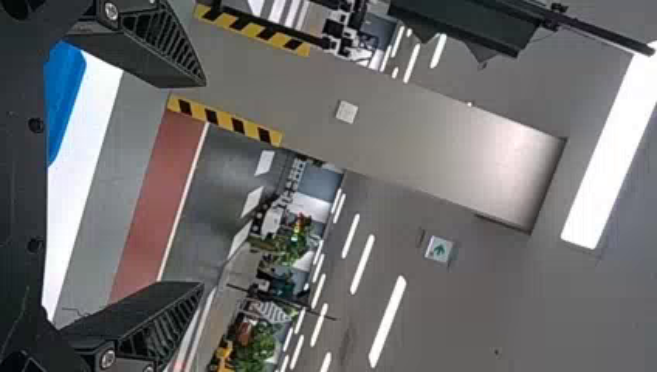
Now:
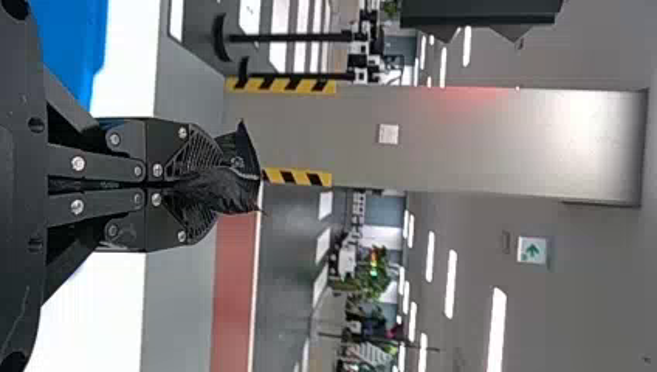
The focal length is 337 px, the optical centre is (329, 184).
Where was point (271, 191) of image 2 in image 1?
[216, 135]
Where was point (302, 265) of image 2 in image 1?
[228, 216]
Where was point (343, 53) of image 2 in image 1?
[321, 16]
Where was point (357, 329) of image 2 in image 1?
[264, 287]
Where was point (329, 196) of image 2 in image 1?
[270, 155]
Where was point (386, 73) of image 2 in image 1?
[358, 50]
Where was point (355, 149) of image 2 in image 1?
[311, 117]
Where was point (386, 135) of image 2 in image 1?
[344, 113]
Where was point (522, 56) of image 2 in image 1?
[481, 77]
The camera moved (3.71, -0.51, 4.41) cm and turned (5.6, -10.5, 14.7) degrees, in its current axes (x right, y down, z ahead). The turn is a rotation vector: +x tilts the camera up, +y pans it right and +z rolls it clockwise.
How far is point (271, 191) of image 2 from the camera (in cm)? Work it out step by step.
Match in image 1: (216, 135)
Lens distortion: small
Corrected for the turn = (216, 135) rotated by (-5.6, 10.5, -14.7) degrees = (277, 190)
Parallax in x = 277 - 271 = 6 px, too small to triangulate
Estimated depth ≈ 339.4 cm
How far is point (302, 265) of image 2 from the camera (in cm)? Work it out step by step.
Match in image 1: (228, 216)
Lens distortion: small
Corrected for the turn = (228, 216) rotated by (-5.6, 10.5, -14.7) degrees = (306, 264)
Parallax in x = 306 - 302 = 4 px, too small to triangulate
Estimated depth ≈ 480.8 cm
